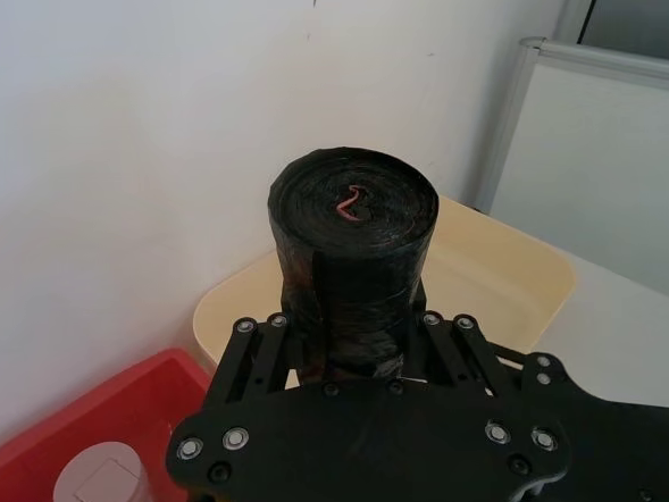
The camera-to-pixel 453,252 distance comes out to 24.7 inches.
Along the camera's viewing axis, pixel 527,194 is 38.3 inches out.
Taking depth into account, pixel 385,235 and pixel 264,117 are 11.8 inches apart.
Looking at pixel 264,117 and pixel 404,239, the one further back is pixel 264,117.
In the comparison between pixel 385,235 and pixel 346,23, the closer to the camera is pixel 385,235.
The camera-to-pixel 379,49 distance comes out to 19.2 inches.
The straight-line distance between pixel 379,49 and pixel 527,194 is 24.5 inches.
